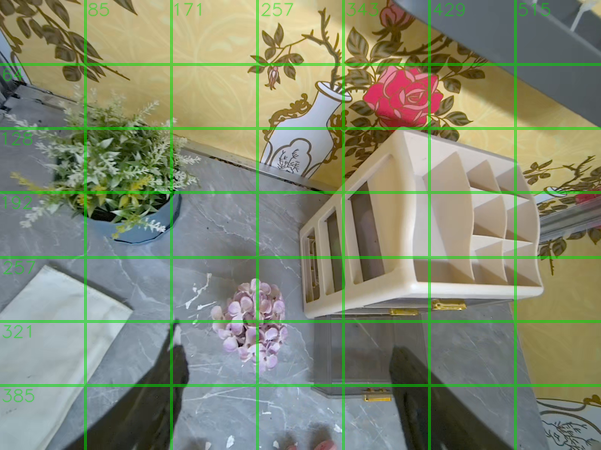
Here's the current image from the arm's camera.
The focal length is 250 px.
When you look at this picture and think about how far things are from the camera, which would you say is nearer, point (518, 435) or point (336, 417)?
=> point (336, 417)
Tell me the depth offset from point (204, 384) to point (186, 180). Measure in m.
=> -0.074
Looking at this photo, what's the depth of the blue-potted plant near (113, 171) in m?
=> 0.232
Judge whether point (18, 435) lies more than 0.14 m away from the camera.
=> Yes.
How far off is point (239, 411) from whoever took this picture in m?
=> 0.361
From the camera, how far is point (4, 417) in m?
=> 0.263
